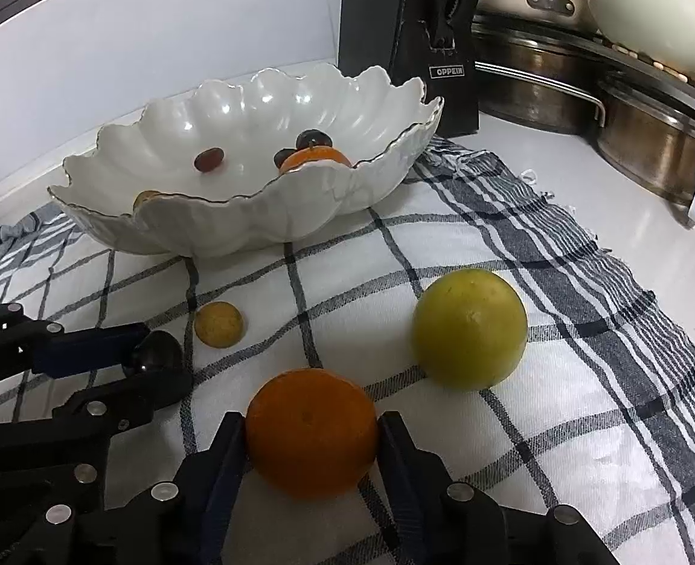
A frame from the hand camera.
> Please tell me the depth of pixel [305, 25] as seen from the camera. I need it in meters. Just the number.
0.380
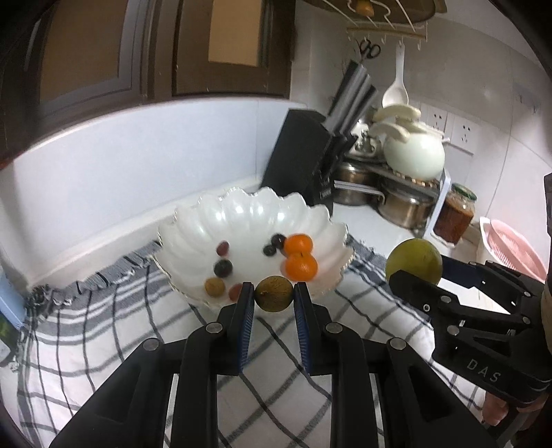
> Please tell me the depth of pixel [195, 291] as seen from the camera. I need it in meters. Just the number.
0.254
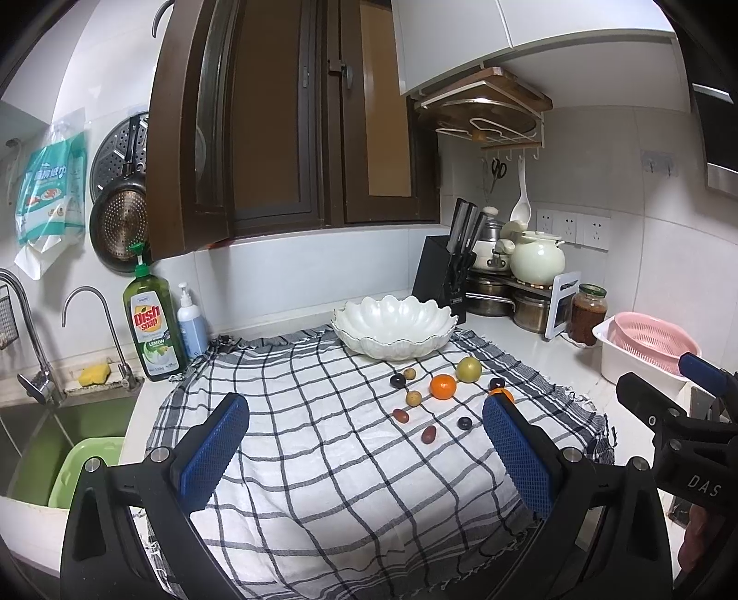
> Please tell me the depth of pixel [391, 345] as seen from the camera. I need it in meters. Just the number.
0.516
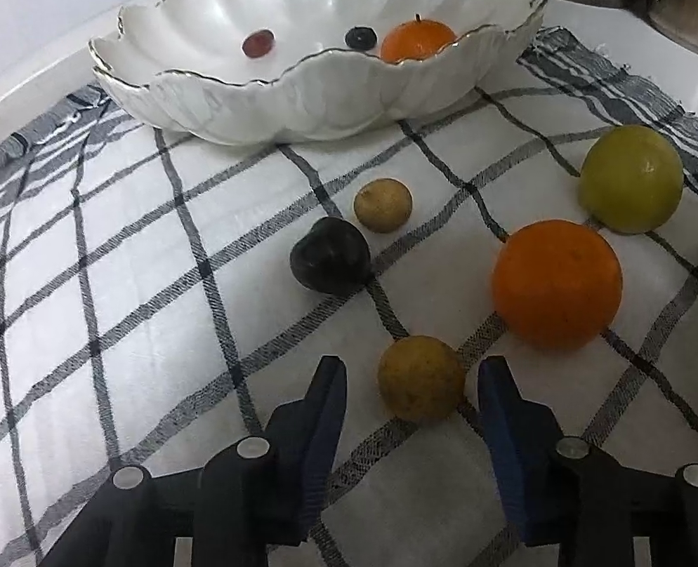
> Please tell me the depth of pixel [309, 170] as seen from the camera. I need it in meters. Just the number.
0.206
